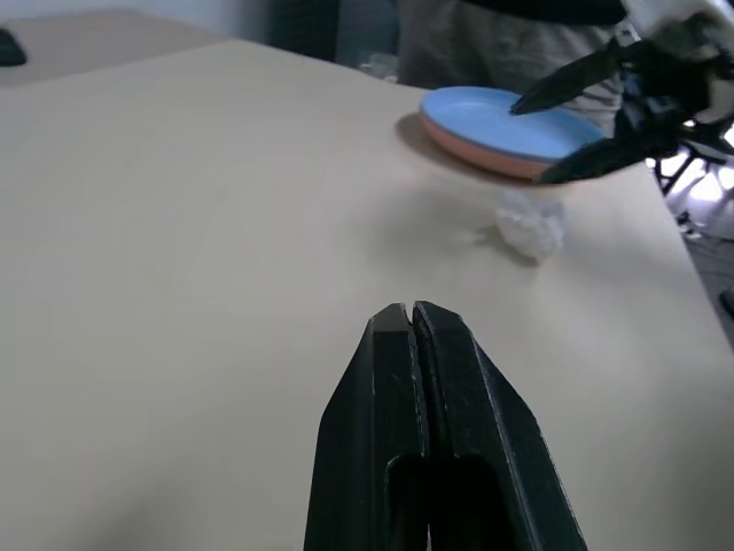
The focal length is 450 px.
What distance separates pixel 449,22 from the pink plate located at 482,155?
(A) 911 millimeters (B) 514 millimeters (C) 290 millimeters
(B)
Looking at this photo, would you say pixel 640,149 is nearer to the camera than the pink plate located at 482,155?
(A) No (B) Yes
(B)
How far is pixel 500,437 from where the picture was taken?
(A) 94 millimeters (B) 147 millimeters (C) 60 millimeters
(C)
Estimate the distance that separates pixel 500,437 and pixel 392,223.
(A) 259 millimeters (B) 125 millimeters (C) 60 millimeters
(A)
